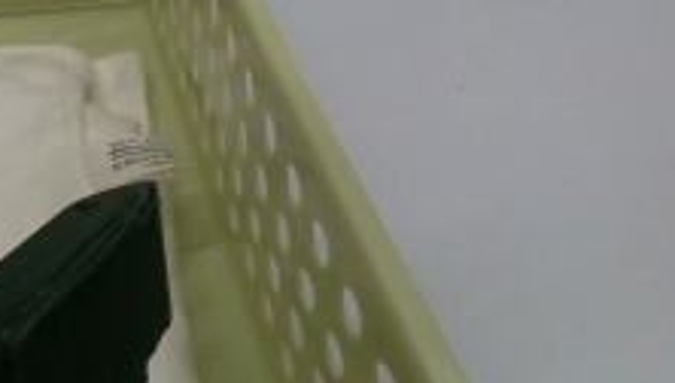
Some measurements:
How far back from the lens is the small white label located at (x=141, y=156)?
Somewhere near 7.2 inches.
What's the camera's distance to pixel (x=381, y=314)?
Roughly 4.2 inches from the viewpoint.
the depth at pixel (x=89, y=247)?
Pixel (x=89, y=247) sits about 3.0 inches away.
